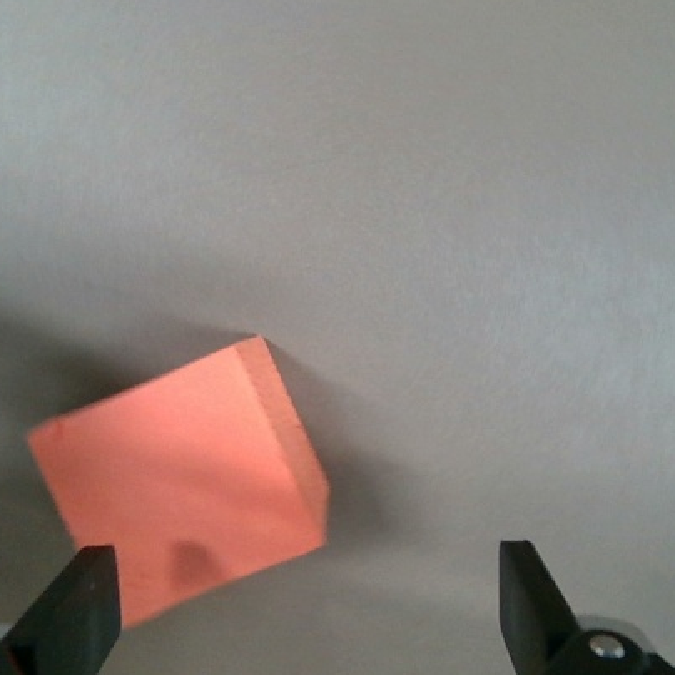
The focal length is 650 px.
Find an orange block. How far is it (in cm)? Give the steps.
Position in the image: (191, 470)
Edge pixels: (145, 384), (227, 580)
Size in pixels = √((227 − 145)² + (580 − 384)²) = 212 px
True size ≈ 5.6 cm
Distance from the camera = focal length × true size / size in pixels = 650 × 5.6 / 212 = 17.2 cm
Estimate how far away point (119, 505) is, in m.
0.170
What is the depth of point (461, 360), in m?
0.231
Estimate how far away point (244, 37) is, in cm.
22.8
